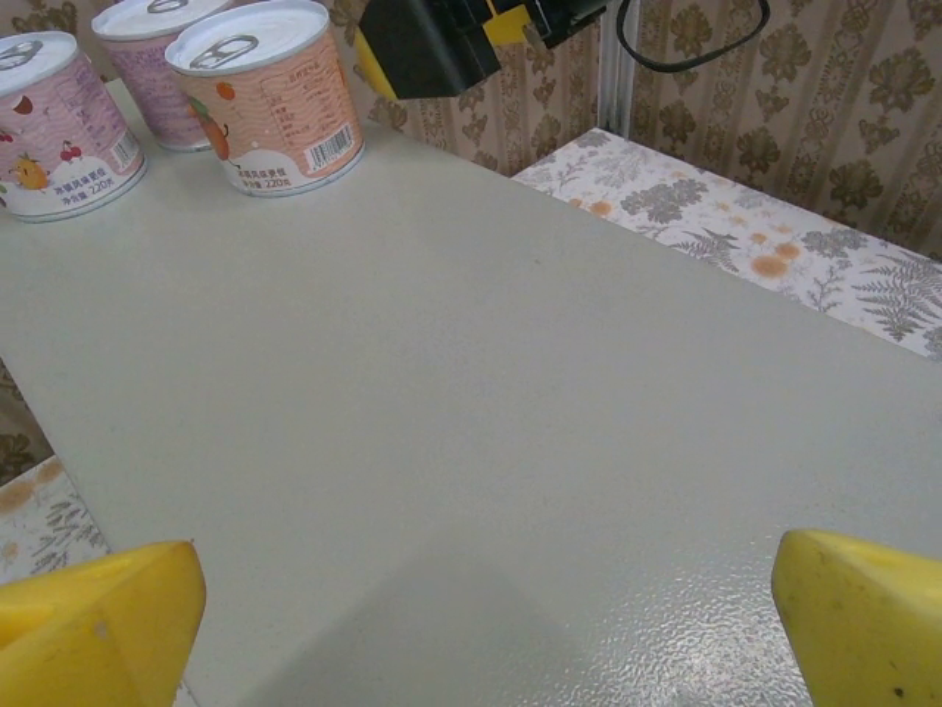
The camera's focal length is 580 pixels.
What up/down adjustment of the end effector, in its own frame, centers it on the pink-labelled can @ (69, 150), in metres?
You'd move 0.041 metres up.
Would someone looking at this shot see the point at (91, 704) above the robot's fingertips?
No.
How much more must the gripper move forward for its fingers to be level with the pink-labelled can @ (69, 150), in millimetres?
That'd be 218 millimetres.
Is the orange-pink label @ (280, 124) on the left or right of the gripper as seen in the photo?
Left!
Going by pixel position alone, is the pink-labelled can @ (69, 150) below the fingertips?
No.
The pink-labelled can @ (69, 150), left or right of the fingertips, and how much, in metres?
I'd say 0.198 metres to the left.
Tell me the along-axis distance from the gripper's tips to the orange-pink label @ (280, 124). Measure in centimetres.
Looks like 20.6 centimetres.
